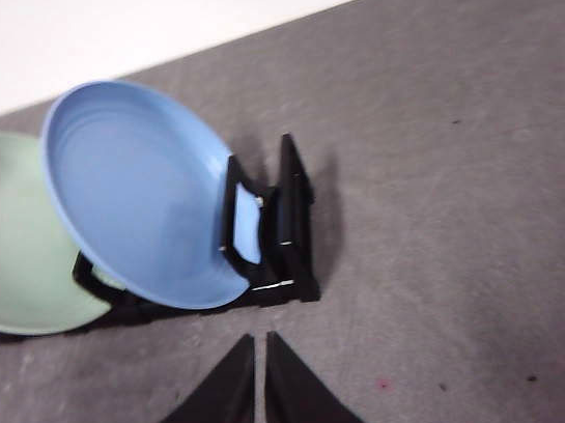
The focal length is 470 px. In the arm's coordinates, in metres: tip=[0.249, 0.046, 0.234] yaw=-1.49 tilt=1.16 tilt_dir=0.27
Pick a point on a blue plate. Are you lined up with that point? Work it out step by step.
Blue plate: at (141, 198)
Going straight down, the gripper lands: below the image
Gap right in the image ≈ -0.142 m
Gap up in the image ≈ 0.215 m
Image right, in the arm's axes = (cos(yaw), sin(yaw)) = (cos(-1.49), sin(-1.49)) = (0.081, -0.997)
Image up, in the arm's axes = (-sin(yaw), cos(yaw)) = (0.997, 0.081)
Move = gap right * image right + gap up * image up = -0.142 * (0.081, -0.997) + 0.215 * (0.997, 0.081) = (0.203, 0.159) m
New position = tip + move = (0.249, 0.046) + (0.203, 0.159) = (0.452, 0.205) m
Distance to move = sqrt(0.203^2 + 0.159^2) = 0.258 m
Lined up (within 0.02 m)? 0.258 >= 0.02, so no
